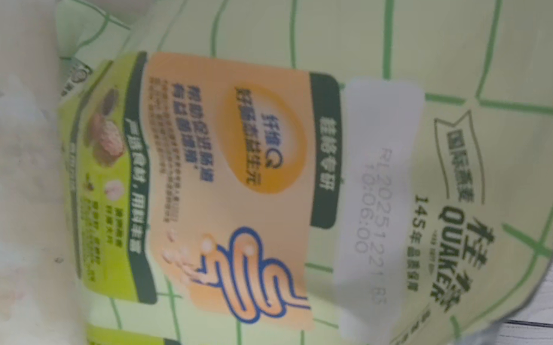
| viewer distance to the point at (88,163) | 17.0 cm |
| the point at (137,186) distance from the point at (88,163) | 2.9 cm |
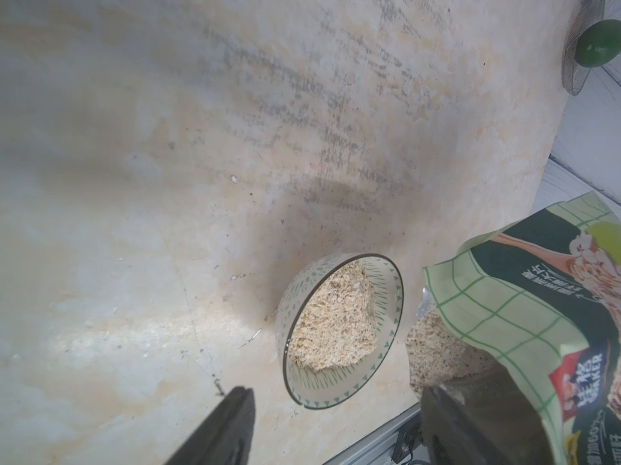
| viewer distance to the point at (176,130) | 15.2 cm |
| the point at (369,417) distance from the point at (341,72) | 39.5 cm |
